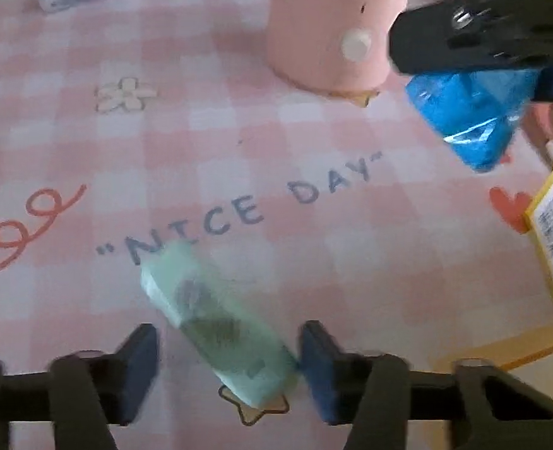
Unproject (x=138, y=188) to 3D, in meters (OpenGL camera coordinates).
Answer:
(-0.066, 0.018, -0.222)

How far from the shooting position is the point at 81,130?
24.3 cm

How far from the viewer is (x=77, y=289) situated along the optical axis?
18.4 cm

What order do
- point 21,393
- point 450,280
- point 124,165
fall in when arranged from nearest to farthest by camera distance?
point 21,393 → point 450,280 → point 124,165

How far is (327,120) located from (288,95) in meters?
0.031

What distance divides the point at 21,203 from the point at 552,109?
0.376 metres

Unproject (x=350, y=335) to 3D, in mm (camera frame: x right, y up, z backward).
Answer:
(30, -44, -187)

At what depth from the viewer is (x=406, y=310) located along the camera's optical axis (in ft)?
0.648

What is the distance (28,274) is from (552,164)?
1.032 ft

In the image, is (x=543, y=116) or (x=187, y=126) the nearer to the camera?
(x=187, y=126)

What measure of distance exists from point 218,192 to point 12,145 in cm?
12.2

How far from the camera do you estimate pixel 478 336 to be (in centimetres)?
19.3

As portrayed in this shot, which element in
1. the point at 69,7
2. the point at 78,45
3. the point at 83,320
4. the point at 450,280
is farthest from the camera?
the point at 69,7

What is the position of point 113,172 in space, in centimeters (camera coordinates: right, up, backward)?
(-8.1, 2.6, -22.6)

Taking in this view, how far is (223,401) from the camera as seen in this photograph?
16.4cm

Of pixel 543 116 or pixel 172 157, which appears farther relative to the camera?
pixel 543 116

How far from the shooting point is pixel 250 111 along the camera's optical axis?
0.267m

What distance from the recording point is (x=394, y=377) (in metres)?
0.089

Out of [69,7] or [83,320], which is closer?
[83,320]

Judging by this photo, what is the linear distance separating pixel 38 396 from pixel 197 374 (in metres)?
0.092

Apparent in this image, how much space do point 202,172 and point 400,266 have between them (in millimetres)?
106

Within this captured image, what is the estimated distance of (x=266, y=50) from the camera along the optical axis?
29.7 cm

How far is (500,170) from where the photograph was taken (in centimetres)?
26.5
